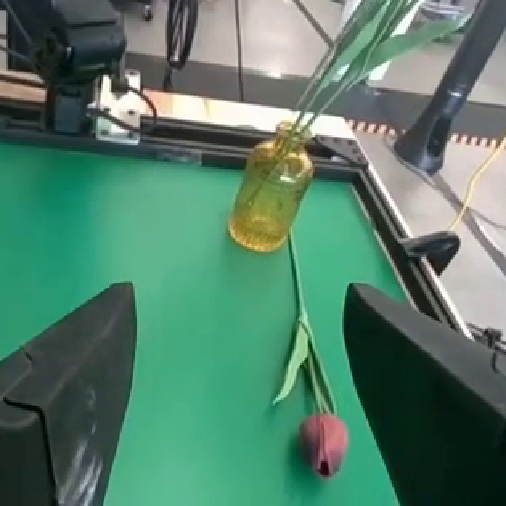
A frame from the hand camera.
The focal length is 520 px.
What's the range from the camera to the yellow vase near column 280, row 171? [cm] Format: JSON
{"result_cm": 48.8}
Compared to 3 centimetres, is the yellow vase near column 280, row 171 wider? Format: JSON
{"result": true}
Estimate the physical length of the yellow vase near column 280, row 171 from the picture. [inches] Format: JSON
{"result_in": 4.9}
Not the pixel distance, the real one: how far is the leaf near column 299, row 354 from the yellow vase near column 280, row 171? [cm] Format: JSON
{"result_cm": 16.9}
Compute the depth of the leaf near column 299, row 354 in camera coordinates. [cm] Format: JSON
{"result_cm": 42.0}
